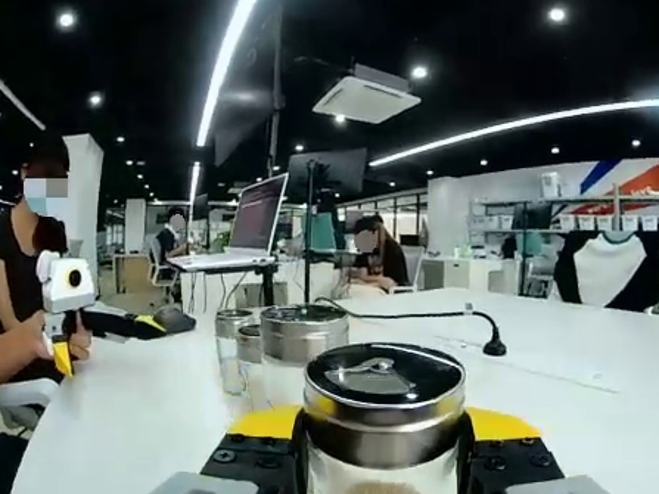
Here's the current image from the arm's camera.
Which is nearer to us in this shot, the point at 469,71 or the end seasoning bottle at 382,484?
end seasoning bottle at 382,484

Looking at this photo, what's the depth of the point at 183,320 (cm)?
53.6

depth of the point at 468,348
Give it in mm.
433

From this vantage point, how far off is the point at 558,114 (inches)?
103.4

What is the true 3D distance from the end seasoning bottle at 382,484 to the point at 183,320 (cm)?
55.2

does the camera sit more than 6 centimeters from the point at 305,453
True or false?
True

